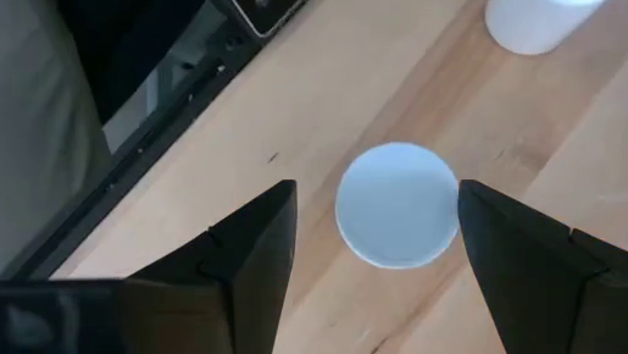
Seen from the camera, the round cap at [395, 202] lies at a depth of 11.1 cm.
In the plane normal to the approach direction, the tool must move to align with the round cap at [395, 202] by 0.3 cm to the right and 0.1 cm down.
